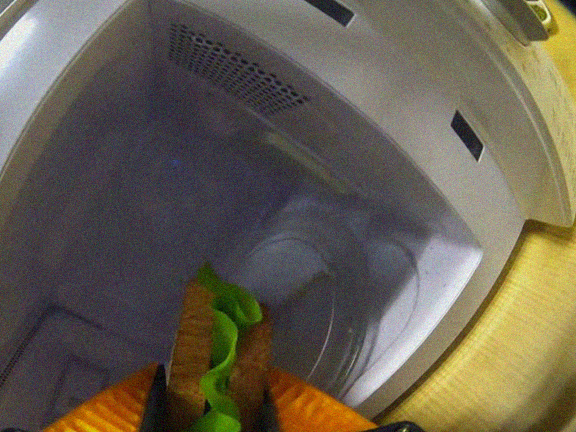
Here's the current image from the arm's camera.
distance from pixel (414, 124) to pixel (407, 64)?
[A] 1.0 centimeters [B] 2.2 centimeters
B
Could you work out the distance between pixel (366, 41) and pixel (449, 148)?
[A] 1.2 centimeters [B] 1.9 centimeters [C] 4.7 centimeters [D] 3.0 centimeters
C
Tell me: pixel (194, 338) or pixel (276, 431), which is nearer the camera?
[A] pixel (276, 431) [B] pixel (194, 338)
A
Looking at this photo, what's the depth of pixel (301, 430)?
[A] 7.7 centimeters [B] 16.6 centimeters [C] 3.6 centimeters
A
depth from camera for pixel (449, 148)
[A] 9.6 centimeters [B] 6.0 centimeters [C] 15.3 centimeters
A
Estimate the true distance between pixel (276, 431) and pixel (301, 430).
0.8 centimeters
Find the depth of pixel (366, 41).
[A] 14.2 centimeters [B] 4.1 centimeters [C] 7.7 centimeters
C
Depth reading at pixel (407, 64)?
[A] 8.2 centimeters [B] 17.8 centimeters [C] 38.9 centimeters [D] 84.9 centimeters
A
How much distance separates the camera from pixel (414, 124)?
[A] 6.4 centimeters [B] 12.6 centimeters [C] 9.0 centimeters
C
